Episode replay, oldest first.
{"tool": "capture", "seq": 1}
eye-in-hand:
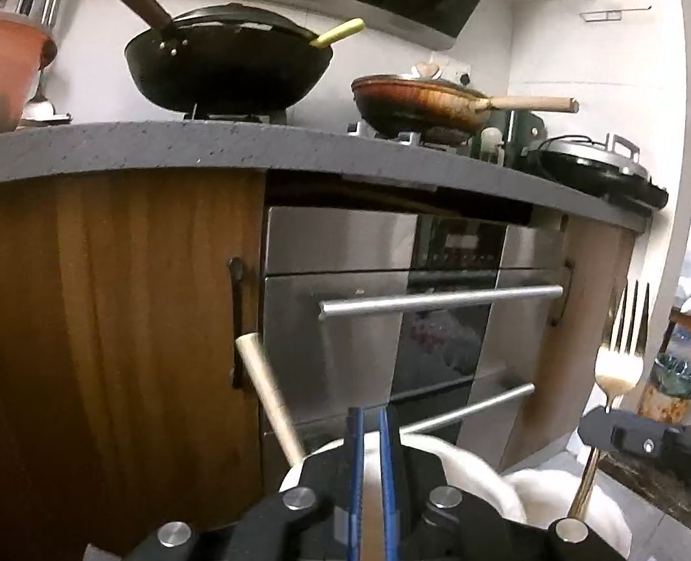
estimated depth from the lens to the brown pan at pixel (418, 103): 28.5 inches
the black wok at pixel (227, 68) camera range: 19.6 inches
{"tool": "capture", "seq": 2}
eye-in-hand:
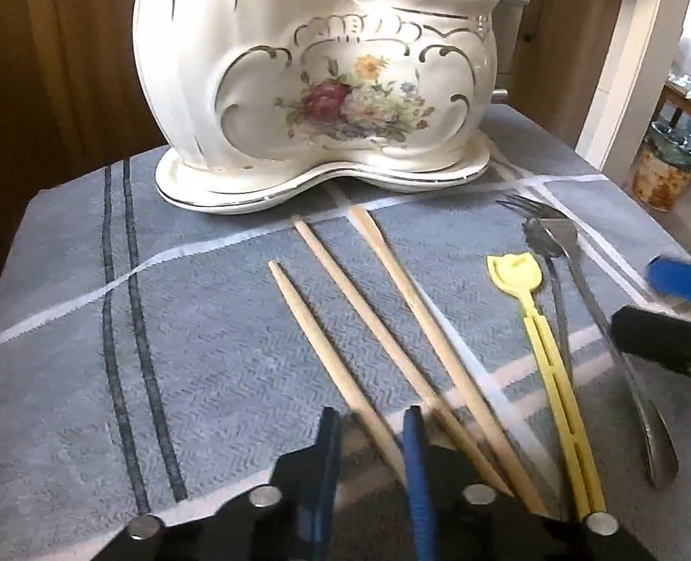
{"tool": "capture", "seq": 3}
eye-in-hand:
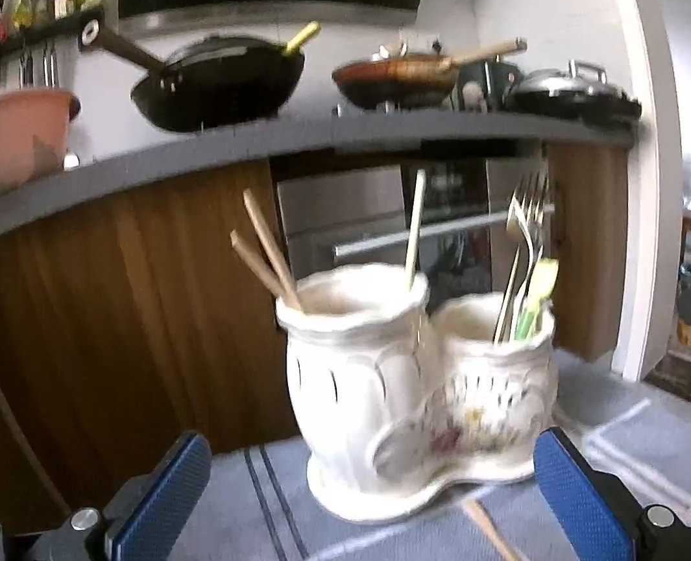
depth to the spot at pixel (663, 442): 9.0 inches
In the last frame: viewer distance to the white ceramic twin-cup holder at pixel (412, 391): 7.7 inches
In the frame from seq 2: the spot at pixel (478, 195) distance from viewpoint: 8.8 inches
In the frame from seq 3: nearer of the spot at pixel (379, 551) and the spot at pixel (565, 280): The spot at pixel (379, 551)
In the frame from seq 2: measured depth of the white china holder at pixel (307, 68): 5.7 inches
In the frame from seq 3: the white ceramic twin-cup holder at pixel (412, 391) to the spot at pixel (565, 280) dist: 32.9 inches
